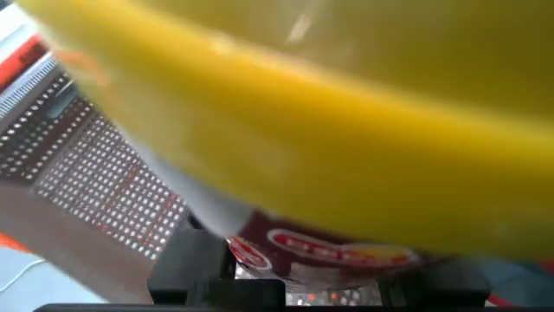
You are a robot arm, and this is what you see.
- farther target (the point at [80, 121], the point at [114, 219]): point at [80, 121]
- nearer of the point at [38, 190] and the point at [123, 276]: point at [123, 276]
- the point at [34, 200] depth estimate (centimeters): 41.0
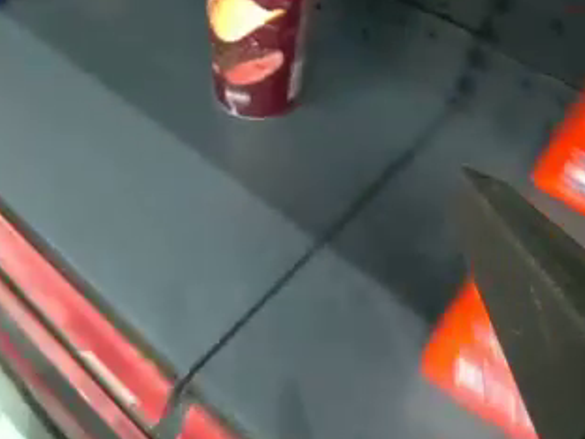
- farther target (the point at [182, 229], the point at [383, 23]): point at [383, 23]
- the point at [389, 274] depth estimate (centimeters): 39.9
